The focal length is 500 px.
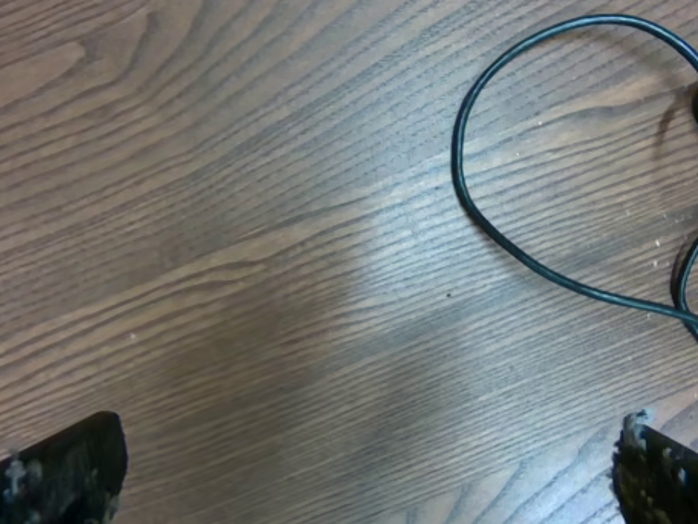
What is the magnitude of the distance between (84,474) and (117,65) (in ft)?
0.737

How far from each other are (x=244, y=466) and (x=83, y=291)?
0.120 m

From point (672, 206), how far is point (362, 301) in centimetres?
16.8

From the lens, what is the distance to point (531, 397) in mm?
252

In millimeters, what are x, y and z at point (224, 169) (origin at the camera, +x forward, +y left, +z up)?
(252, 62, 46)

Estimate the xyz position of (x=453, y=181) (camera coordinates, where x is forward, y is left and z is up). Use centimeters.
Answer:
(24.9, -5.3, 4.1)

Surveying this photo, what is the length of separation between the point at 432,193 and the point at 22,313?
0.214m

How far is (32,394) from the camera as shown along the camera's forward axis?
258mm

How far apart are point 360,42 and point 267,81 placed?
5.1 centimetres

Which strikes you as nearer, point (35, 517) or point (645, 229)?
point (35, 517)

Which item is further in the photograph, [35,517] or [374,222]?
[374,222]

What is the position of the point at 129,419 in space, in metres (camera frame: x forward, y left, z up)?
(0.257, 0.111, -0.080)

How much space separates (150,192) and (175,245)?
0.029 metres

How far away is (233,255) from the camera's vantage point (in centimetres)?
25.3

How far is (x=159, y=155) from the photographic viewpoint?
253 mm

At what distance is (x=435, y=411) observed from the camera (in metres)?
0.253

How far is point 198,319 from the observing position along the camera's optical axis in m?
0.255

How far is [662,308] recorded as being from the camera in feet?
0.804

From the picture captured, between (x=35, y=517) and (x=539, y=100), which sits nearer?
(x=35, y=517)

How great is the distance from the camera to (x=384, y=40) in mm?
248

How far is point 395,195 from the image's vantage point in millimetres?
250
